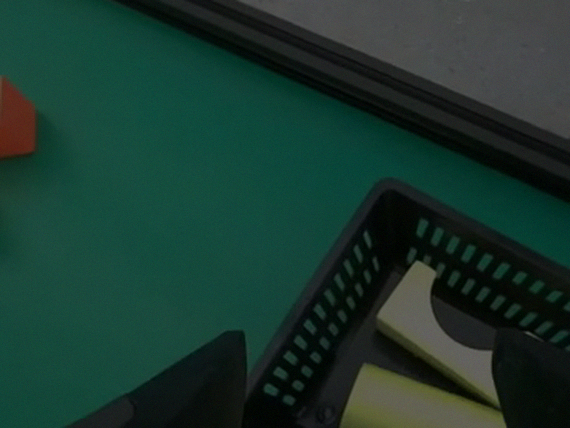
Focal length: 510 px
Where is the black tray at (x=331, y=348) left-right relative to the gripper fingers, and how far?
Roughly 0.4 cm to the left for the black tray at (x=331, y=348).
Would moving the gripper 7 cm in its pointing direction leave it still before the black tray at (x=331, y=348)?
yes
